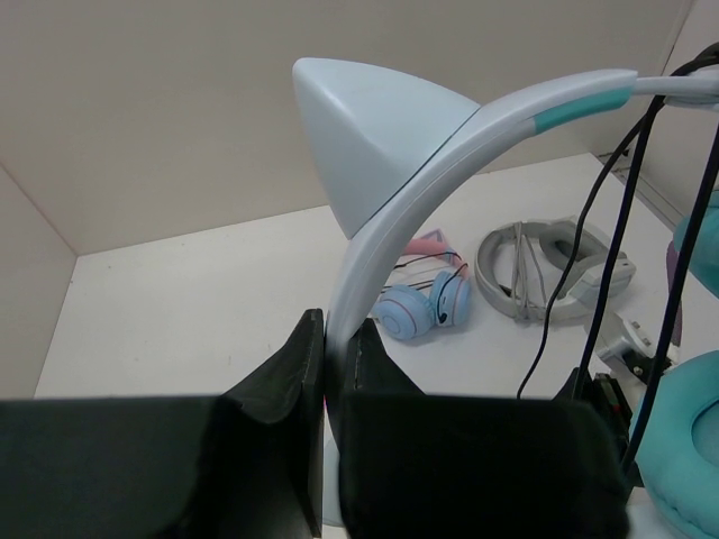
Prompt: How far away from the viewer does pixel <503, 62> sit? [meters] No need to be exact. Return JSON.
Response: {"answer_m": 0.75}

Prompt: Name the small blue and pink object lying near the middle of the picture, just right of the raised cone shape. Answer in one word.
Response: headphones

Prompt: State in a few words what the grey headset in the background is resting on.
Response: The white table

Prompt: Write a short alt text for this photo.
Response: Gripper holding a headband with a cat-ear shape

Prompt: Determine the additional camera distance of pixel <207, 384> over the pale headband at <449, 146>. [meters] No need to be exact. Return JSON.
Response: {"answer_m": 0.55}

